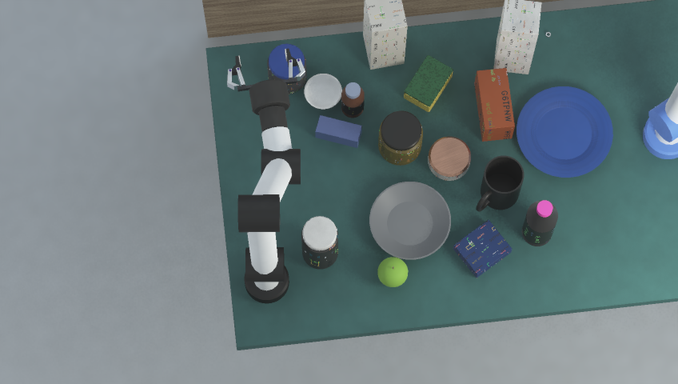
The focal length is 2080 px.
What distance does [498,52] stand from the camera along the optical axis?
4.147 metres

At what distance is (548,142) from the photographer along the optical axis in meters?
4.196

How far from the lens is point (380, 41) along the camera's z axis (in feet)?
13.464

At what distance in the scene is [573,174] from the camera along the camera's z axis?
4.164m

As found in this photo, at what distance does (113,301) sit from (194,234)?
0.254 m

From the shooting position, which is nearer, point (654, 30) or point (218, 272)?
point (654, 30)

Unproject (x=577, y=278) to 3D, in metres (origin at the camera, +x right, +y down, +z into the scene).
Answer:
(0.472, 0.170, 4.116)

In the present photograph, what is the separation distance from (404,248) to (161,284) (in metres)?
1.019

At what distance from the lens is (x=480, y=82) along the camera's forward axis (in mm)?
4157

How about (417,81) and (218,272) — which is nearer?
(417,81)

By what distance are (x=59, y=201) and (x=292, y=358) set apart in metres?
0.686

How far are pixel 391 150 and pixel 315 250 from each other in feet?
0.883

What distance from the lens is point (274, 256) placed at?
12.749ft

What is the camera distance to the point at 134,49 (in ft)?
16.902

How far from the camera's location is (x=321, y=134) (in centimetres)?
417.1

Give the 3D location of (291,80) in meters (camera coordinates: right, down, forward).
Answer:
(-0.090, -0.211, 3.930)
